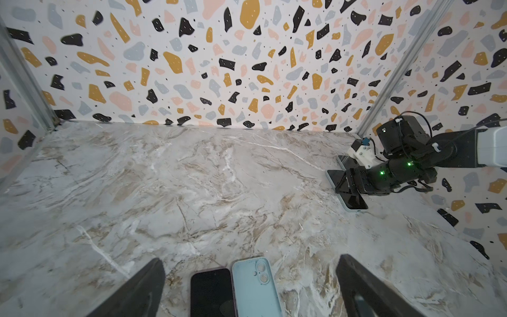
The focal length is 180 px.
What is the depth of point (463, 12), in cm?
55.6
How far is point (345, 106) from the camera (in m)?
0.78
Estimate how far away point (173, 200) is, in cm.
41.8
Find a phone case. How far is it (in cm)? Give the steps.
Position in the image: (257, 302)
Edges: (234, 292), (275, 286)
Size in the image = sqrt((275 - 234)**2 + (292 - 286)**2) = 41 px
Real size ~ 7.6 cm
Depth = focal length * real size / size in the image = 180 * 7.6 / 41 = 33.4 cm
